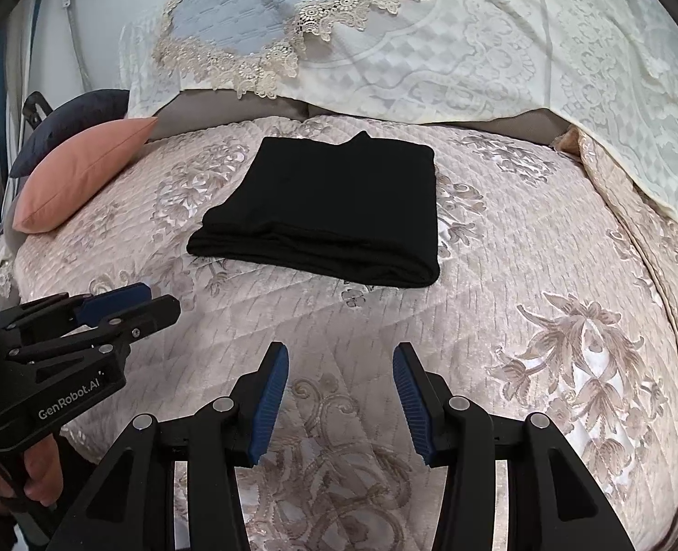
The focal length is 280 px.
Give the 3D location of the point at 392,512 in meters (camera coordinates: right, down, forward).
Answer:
(0.027, 0.117, 0.101)

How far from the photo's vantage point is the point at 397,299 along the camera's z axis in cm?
18.9

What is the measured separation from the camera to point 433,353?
158 millimetres

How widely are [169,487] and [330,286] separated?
0.541ft

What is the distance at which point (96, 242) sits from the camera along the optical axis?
0.301 m

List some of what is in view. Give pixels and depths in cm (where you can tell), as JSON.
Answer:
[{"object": "bedspread", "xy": [525, 292], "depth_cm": 17.8}, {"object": "dark cushion", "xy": [74, 114]}, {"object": "salmon pillow", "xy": [80, 177]}]

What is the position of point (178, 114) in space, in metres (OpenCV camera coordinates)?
(-0.427, -0.430, 0.574)

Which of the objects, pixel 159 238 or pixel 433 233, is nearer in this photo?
pixel 433 233

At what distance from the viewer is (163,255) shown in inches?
10.62

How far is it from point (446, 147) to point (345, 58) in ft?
0.864

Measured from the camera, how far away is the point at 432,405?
0.078 metres

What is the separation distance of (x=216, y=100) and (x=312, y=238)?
0.573 metres

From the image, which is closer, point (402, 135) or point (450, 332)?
point (450, 332)

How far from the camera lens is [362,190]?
0.230 m

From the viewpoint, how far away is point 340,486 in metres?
0.114

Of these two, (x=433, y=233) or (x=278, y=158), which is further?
(x=278, y=158)

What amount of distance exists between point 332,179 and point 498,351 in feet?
0.649

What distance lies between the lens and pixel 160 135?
2.069ft
